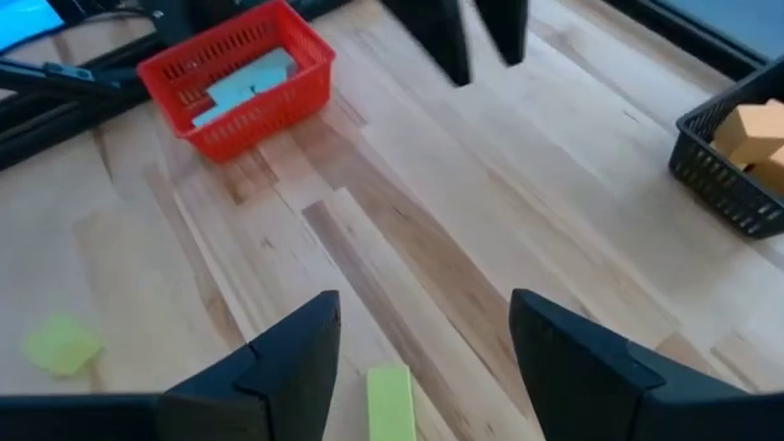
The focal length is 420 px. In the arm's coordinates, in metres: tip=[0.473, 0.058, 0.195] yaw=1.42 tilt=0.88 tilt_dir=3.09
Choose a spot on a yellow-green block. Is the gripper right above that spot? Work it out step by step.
Yellow-green block: at (389, 379)
Going straight down, the gripper lands at: (442, 411)
Error right in the image: about -0.034 m
Error up in the image: about 0.019 m
Image right, in the arm's axes = (cos(yaw), sin(yaw)) = (cos(1.42), sin(1.42)) = (0.150, 0.989)
Image up, in the arm's axes = (-sin(yaw), cos(yaw)) = (-0.989, 0.150)
Move = error right * image right + error up * image up = -0.034 * (0.150, 0.989) + 0.019 * (-0.989, 0.150) = (-0.024, -0.031) m
Goal = tip + move = (0.473, 0.058) + (-0.024, -0.031) = (0.449, 0.027) m
Distance to move = sqrt((-0.024)^2 + (-0.031)^2) = 0.039 m
Lined up (within 0.02 m)? 0.039 >= 0.02, so no
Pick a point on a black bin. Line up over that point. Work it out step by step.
Black bin: at (759, 212)
Going straight down, the gripper lands at: (442, 411)
Error right in the image: about 0.235 m
Error up in the image: about 0.126 m
Image right, in the arm's axes = (cos(yaw), sin(yaw)) = (cos(1.42), sin(1.42)) = (0.150, 0.989)
Image up, in the arm's axes = (-sin(yaw), cos(yaw)) = (-0.989, 0.150)
Move = error right * image right + error up * image up = 0.235 * (0.150, 0.989) + 0.126 * (-0.989, 0.150) = (-0.089, 0.251) m
Goal = tip + move = (0.473, 0.058) + (-0.089, 0.251) = (0.384, 0.309) m
Distance to move = sqrt((-0.089)^2 + 0.251^2) = 0.266 m
Lined up to begin with (within 0.02 m)? 0.266 >= 0.02, so no
